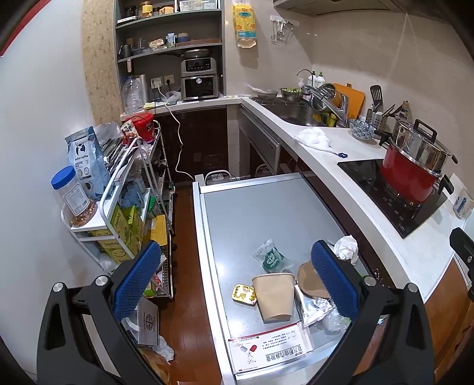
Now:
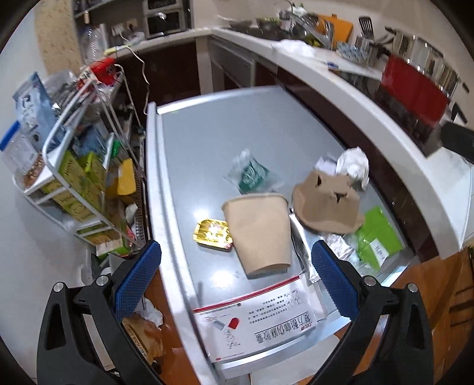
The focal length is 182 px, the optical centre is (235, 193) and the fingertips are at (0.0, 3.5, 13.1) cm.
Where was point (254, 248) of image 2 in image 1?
[269, 305]
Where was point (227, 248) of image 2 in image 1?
[253, 304]
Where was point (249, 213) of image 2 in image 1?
[269, 284]
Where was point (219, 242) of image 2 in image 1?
[246, 299]
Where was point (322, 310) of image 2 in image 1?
[310, 345]
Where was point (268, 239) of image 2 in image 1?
[279, 300]
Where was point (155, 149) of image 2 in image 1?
[202, 227]
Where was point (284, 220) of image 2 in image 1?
[290, 289]
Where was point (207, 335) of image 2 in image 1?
[235, 355]
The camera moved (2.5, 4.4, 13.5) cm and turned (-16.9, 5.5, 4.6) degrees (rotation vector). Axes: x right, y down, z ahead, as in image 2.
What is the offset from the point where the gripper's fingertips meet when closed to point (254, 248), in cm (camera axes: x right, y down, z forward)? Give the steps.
Match in image 1: (269, 305)
Lens distortion: too large to triangulate
Depth by eye ≈ 18.3 cm
Right of the camera ≈ 1.9 cm
Down from the camera ≈ 5.8 cm
Offset = (right, down, depth) − fingertips = (1.9, 5.8, 18.3) − (0.0, 3.5, 13.1) = (1.9, 2.3, 5.2) cm
Between the fingers? no
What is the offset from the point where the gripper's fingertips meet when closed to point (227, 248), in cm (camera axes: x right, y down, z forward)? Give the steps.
Match in image 1: (253, 304)
Lens distortion: too large to triangulate
Depth by eye ≈ 21.2 cm
Right of the camera ≈ -0.9 cm
Down from the camera ≈ 6.6 cm
Offset = (right, down, depth) − fingertips = (-0.9, 6.6, 21.2) − (0.0, 3.5, 13.1) = (-0.9, 3.1, 8.1) cm
Between the fingers? no
